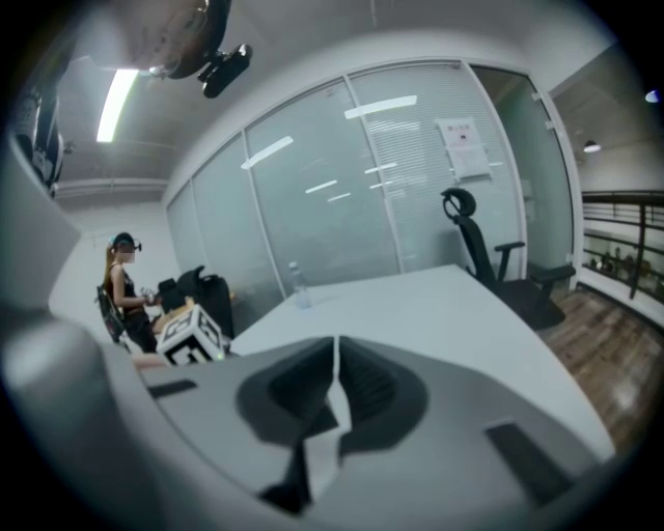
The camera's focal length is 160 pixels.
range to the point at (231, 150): 1.24 meters
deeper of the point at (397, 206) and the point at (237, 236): the point at (237, 236)
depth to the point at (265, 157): 1.17 meters
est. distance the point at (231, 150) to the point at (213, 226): 0.88 meters
